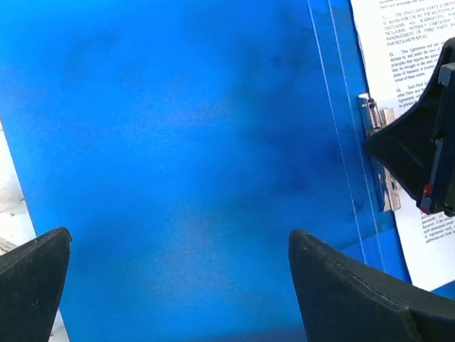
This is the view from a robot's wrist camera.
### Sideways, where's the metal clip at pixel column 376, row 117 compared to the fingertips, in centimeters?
15.7 cm to the right

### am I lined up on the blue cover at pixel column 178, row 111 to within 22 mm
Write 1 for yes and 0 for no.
0

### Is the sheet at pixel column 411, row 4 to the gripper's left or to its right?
right

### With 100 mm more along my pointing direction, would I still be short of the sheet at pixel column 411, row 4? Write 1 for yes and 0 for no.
1

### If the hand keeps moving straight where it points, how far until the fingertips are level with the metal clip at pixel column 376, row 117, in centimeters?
16.1 cm

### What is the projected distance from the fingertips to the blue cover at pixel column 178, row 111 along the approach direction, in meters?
0.135 m

